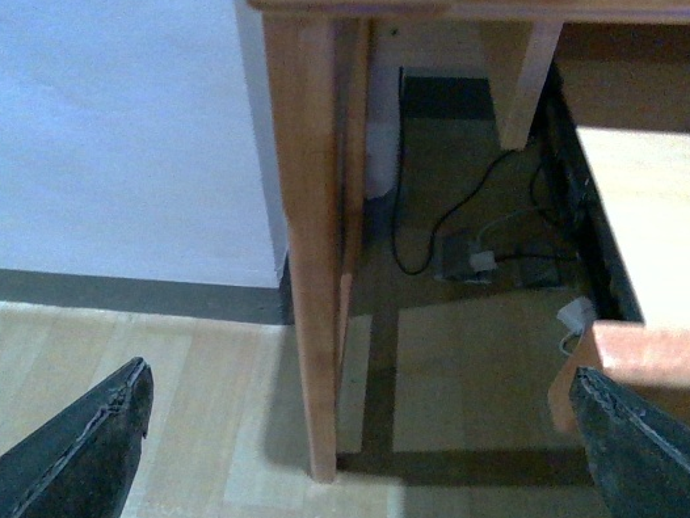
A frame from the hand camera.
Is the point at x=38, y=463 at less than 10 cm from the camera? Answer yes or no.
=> Yes
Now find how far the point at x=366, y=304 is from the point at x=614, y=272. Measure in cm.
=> Approximately 84.6 cm
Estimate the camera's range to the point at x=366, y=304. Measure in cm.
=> Approximately 105.4 cm
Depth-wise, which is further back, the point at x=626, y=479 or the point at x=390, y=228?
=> The point at x=390, y=228
